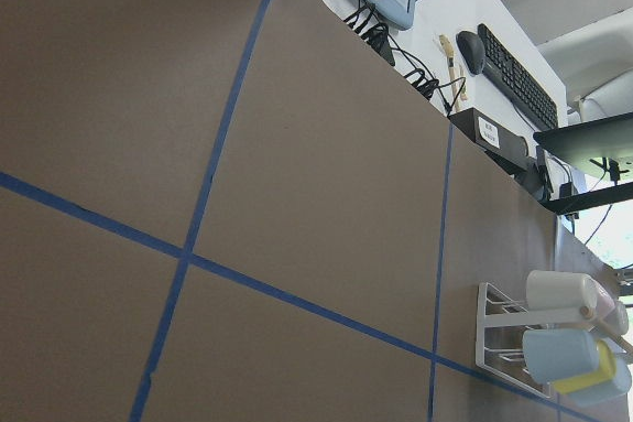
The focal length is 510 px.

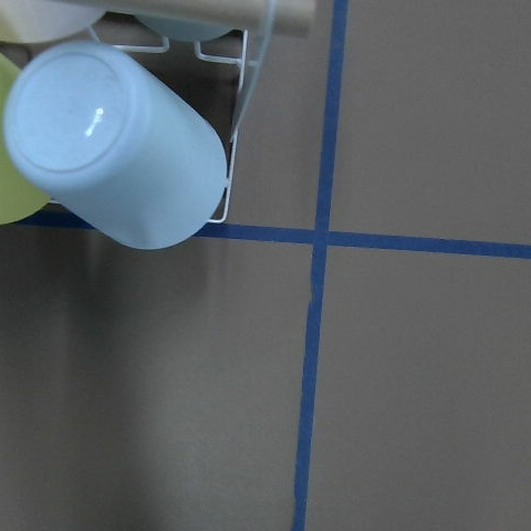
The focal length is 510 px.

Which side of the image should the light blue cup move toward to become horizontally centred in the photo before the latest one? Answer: Left
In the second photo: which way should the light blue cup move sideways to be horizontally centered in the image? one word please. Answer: Right
